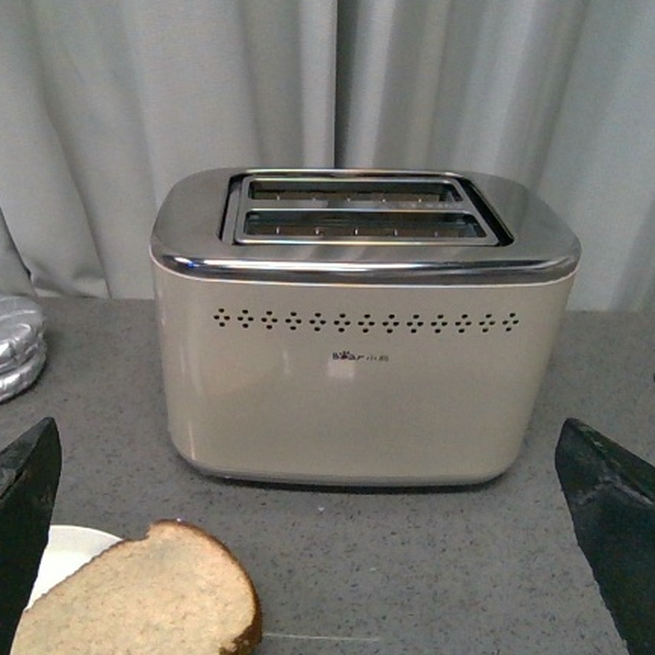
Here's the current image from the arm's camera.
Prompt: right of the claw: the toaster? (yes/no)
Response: Yes

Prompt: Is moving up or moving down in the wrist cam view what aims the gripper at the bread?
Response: down

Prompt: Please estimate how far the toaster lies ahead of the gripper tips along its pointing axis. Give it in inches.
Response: 8.2

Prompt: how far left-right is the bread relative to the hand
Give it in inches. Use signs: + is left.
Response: +1.9

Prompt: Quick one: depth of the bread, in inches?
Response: 12.6

